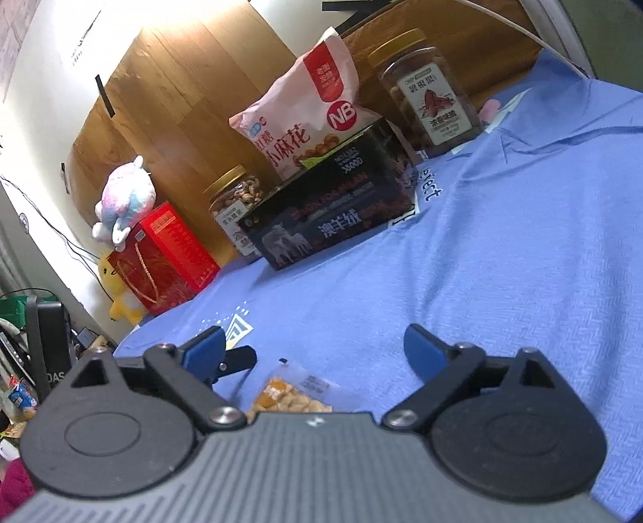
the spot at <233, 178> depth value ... 0.49 m
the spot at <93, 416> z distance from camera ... 0.05 m
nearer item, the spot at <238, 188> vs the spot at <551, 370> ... the spot at <551, 370>
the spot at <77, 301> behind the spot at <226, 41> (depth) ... 0.34 m
